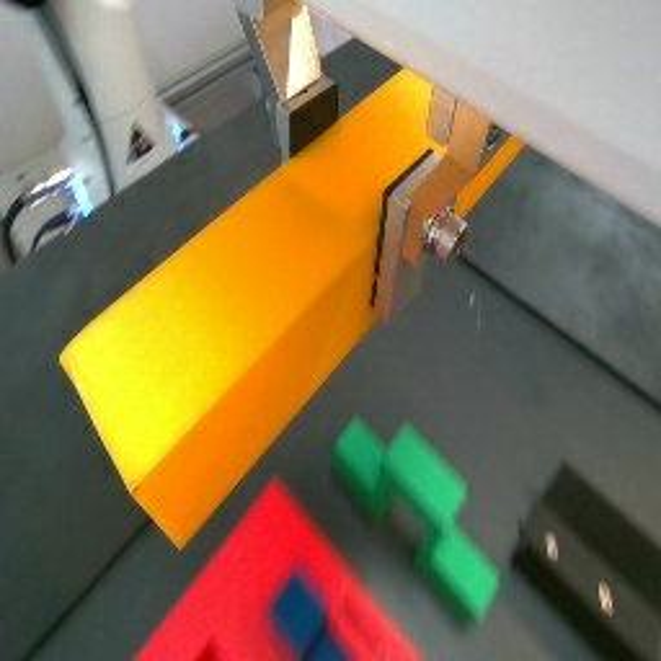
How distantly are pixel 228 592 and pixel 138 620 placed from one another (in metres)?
0.104

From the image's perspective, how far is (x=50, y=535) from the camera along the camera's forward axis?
342mm

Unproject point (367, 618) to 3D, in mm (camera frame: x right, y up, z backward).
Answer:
(35, -164, -309)

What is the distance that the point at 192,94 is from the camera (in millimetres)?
789

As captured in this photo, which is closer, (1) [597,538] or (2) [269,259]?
(2) [269,259]

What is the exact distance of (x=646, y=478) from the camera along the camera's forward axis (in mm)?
418

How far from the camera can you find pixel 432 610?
0.360m

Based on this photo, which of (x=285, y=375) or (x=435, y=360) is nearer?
(x=285, y=375)

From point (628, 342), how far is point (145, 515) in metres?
0.550

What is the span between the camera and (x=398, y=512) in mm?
400

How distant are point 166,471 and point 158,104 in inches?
20.19

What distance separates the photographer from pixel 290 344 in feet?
0.389

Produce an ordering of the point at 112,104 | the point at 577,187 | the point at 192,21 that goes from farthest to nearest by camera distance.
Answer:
the point at 192,21 → the point at 577,187 → the point at 112,104

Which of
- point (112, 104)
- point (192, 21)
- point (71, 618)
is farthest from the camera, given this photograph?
point (192, 21)

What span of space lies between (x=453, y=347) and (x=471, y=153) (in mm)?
406

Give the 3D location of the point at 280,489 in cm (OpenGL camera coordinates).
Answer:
(-3.7, -10.3, -35.5)

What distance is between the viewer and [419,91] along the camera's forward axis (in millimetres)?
169

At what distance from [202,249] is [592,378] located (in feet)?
1.653

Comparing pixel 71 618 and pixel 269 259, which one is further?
pixel 71 618

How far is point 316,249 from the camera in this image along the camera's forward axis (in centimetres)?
12.7

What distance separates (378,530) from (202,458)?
0.318 meters

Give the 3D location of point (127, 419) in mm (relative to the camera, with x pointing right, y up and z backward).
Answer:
(-49, -16, -101)

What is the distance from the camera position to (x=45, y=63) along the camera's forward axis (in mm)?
418
